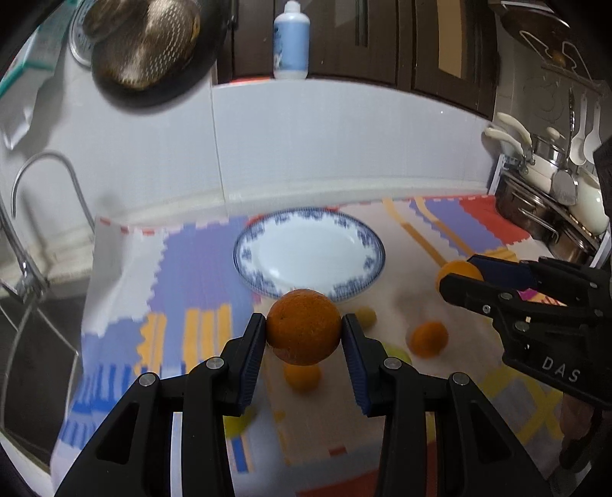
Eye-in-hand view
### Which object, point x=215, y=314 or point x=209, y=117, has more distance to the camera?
point x=209, y=117

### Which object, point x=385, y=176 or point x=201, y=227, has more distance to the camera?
point x=385, y=176

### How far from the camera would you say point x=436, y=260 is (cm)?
33.5 cm

